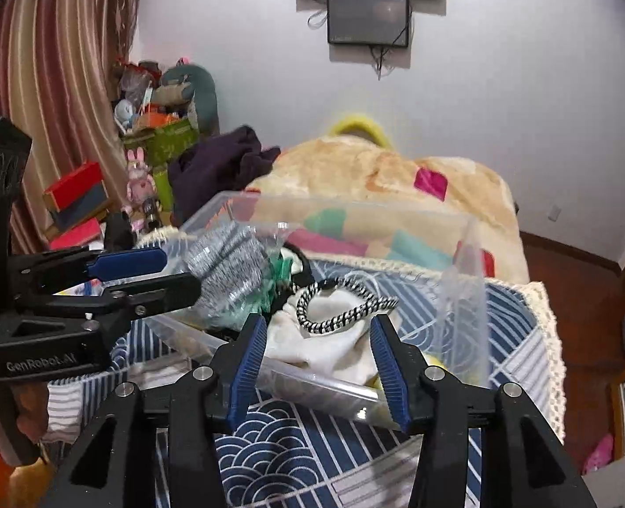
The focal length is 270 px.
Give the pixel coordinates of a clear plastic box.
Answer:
(469, 281)

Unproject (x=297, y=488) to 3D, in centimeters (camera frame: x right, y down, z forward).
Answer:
(-1.0, 15.0, 12.6)

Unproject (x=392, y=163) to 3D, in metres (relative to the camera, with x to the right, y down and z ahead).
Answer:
(0.207, -0.236, 0.658)

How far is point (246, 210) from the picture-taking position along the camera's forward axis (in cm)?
28.3

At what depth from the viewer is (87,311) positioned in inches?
3.25

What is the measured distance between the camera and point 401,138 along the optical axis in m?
1.31

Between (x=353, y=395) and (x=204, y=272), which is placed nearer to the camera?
(x=353, y=395)

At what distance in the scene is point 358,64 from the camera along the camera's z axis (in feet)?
3.71

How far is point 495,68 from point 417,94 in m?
0.47

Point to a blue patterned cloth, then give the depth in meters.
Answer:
[288, 448], 0.149 meters

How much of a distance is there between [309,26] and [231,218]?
138.8 cm

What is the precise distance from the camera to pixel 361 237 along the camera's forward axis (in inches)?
10.33

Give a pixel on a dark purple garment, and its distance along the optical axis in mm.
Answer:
(218, 162), 655 mm

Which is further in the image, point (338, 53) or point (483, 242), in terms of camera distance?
point (338, 53)

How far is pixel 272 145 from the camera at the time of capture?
159.0 cm

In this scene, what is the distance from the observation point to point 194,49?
50.27 inches

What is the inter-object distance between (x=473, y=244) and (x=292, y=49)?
1.50 m

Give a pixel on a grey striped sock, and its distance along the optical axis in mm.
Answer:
[227,259], 175 mm

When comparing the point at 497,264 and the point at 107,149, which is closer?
the point at 497,264

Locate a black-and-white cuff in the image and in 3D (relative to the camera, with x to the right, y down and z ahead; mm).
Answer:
[329,325], at (10, 42, 154)

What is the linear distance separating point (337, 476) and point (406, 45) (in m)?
1.44

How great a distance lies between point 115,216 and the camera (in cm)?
66.7
